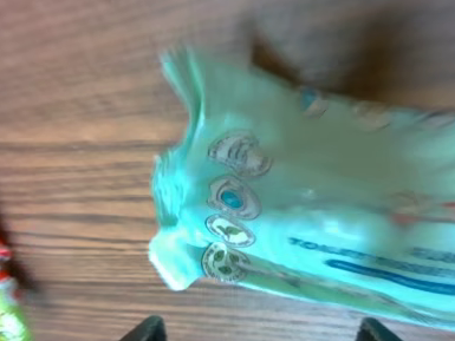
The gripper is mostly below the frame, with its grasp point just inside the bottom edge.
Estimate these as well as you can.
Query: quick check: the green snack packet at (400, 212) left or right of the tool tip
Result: Right.
